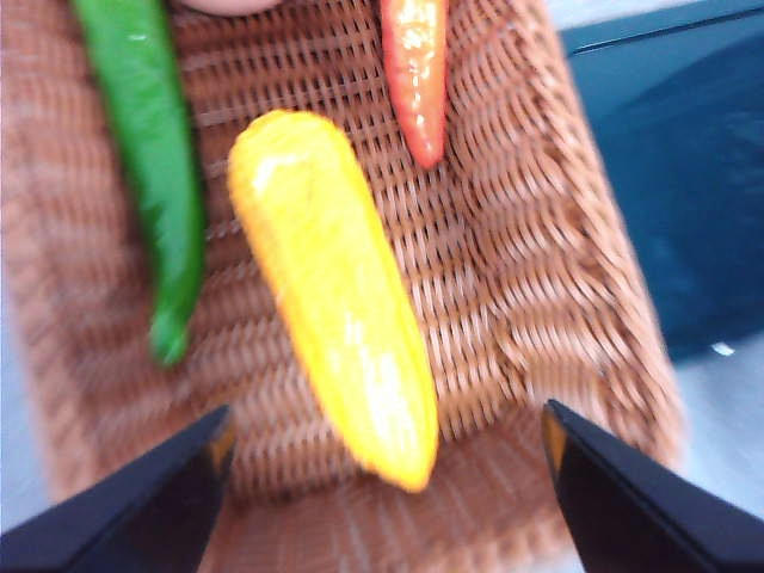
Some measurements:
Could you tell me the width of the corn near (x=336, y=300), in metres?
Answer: 0.05m
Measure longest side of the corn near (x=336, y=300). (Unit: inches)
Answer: 6in
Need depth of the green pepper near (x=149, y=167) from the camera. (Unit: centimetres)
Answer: 21cm
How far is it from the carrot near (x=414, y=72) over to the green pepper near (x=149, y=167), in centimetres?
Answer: 11cm
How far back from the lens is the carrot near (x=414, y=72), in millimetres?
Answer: 225mm
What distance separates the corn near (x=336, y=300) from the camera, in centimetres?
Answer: 19cm
